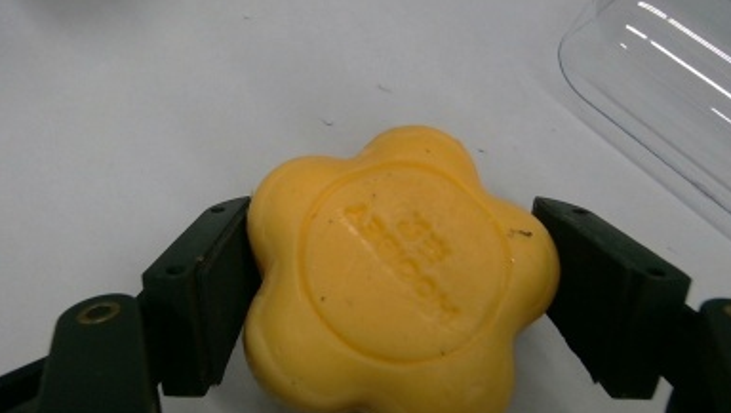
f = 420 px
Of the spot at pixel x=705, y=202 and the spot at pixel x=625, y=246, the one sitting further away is the spot at pixel x=705, y=202.
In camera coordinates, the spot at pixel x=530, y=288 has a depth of 6.8cm.
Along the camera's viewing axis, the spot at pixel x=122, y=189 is 11.3cm out.
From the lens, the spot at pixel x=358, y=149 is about 12.5cm away.
